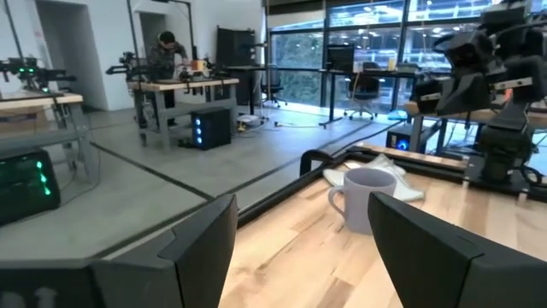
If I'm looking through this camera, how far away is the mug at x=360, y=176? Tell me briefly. Its depth is about 20.5 inches.
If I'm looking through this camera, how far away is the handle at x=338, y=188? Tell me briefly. Its depth is about 19.8 inches.
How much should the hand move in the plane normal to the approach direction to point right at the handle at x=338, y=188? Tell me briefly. Shift 4.0 inches right and 6.7 inches down.
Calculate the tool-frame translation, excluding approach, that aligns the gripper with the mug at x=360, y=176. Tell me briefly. The gripper should go 5.8 inches right and 6.2 inches down.
